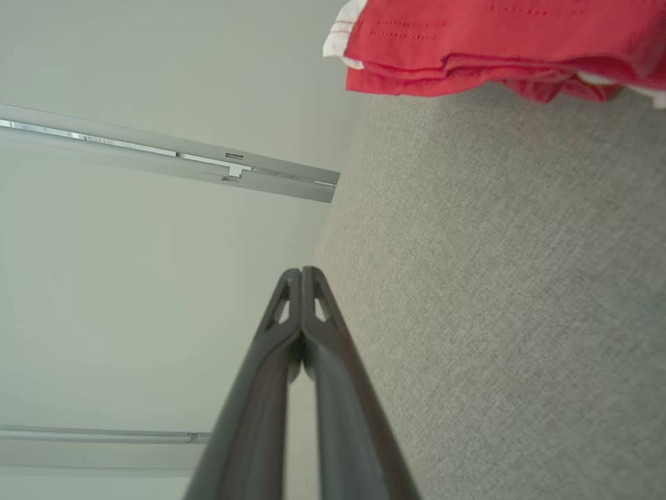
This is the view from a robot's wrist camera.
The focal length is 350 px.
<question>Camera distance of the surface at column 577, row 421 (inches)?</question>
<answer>5.4 inches</answer>
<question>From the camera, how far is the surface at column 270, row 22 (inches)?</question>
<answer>20.7 inches</answer>
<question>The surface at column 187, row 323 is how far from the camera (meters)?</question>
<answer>0.780 meters</answer>
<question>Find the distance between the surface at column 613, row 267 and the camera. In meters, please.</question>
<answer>0.134 meters</answer>
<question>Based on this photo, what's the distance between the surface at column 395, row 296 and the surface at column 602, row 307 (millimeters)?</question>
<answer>132 millimeters</answer>
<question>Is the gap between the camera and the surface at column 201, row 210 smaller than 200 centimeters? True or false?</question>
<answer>true</answer>
